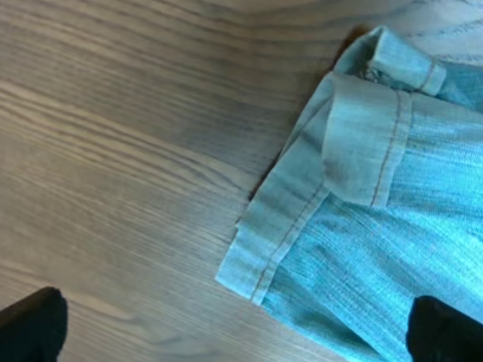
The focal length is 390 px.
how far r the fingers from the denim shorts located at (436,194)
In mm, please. around 152 millimetres
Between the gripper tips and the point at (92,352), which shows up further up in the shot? the gripper tips
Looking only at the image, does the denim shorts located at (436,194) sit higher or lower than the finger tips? higher
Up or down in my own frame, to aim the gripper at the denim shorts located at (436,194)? down
